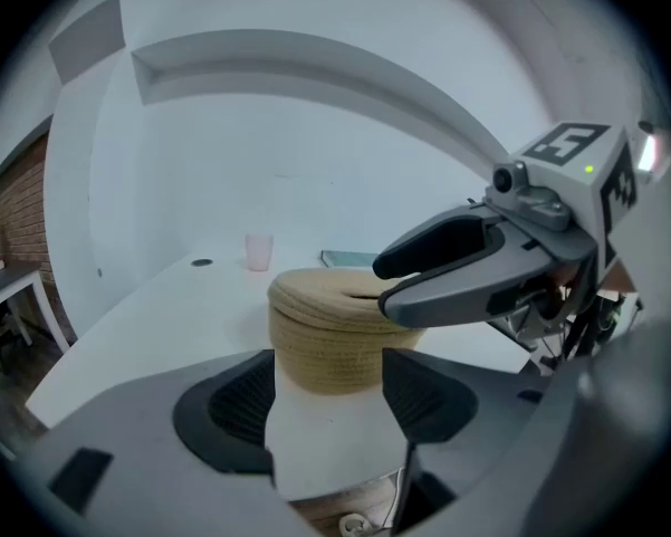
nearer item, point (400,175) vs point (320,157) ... Point (320,157).
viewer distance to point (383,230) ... 0.675 m.
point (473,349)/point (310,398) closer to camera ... Point (310,398).
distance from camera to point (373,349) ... 0.141 m.
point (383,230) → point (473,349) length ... 0.535 m.
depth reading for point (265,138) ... 0.433 m.
